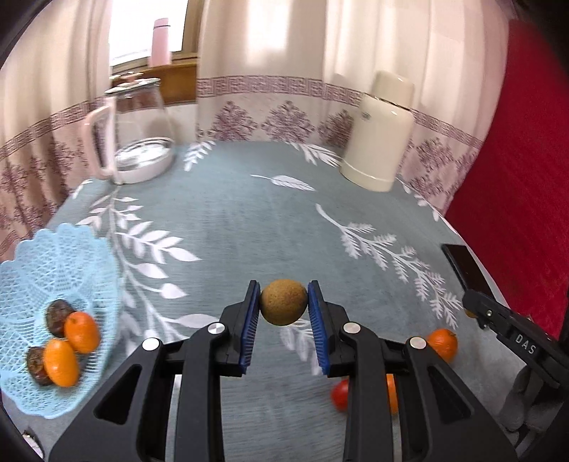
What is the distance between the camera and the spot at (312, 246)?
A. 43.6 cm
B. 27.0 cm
B
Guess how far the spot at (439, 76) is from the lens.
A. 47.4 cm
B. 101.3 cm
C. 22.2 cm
A
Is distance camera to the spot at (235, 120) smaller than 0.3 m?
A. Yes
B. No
B
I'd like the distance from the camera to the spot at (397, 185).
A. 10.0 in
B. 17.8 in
B
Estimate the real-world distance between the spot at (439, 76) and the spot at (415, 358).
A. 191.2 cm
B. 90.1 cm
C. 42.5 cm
B
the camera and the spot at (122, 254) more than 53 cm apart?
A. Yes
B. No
B
